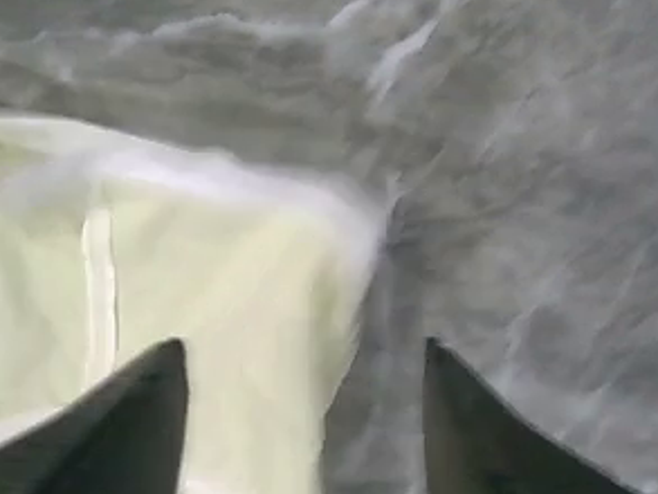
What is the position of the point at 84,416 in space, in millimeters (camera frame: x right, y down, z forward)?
(-30, 21, 109)

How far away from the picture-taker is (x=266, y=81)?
215 mm

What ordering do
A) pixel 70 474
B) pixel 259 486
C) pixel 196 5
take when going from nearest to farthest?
pixel 70 474, pixel 196 5, pixel 259 486

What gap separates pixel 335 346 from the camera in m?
0.230

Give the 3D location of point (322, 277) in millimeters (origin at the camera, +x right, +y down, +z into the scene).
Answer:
(-2, 8, 225)

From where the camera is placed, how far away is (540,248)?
0.222 metres

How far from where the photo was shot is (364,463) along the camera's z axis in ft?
0.780

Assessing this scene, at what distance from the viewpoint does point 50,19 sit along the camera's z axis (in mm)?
213

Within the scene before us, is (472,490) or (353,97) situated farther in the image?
(353,97)

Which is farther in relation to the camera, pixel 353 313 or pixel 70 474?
pixel 353 313

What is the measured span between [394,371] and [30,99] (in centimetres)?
11.5

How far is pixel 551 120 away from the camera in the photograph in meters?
0.215

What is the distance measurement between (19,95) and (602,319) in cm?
15.7

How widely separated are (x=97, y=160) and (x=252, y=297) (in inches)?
2.04

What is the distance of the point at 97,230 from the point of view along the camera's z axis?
224 millimetres

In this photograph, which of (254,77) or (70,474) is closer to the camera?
(70,474)

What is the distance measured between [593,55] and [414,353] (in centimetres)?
8.6

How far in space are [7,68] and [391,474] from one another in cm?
14.4

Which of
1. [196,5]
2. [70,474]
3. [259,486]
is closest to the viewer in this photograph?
[70,474]

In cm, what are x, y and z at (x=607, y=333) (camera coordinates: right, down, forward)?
(7.2, 2.2, 22.7)

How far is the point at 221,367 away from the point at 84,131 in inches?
2.74

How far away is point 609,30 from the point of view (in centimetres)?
20.9

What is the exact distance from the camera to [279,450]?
23.7cm
